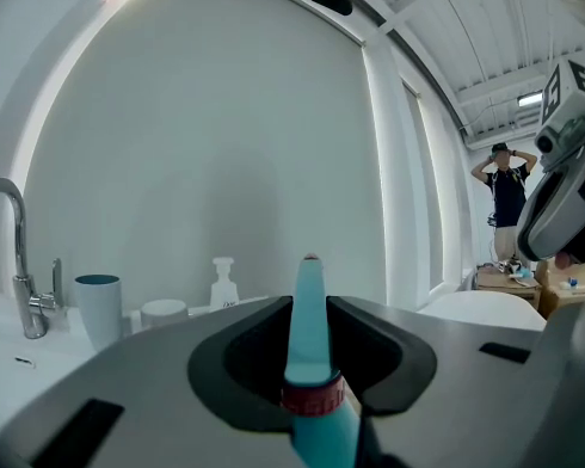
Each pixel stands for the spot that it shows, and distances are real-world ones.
> Tell me the distance between the spot at pixel 395,203 and the spot at pixel 365,168. No need to be exact. Tell me briefly.
Estimated: 0.25m.
> Tell me the distance between the spot at pixel 271,183 and the spot at pixel 401,99. No need to be exact. Tell me briefly.
Estimated: 1.08m.
> Tell me the distance between the spot at pixel 410,139 and the spot at pixel 465,81. No need to be exact. Tell me briefly.
Estimated: 2.21m.
> The spot at pixel 271,183 or the spot at pixel 401,99: which one is nearer the camera? Answer in a sentence.
The spot at pixel 271,183 is the nearer one.
> 0.4m — is the spot at pixel 365,168 closer than that to the camera?
Nope
> Depth reading at the spot at pixel 465,81? No need to be exact. Tell me briefly.
Roughly 1.25m from the viewpoint.
> Along the viewing direction, how far away is the spot at pixel 395,203? No need to be exact. Answer in a sentence.
The spot at pixel 395,203 sits about 0.87m away.
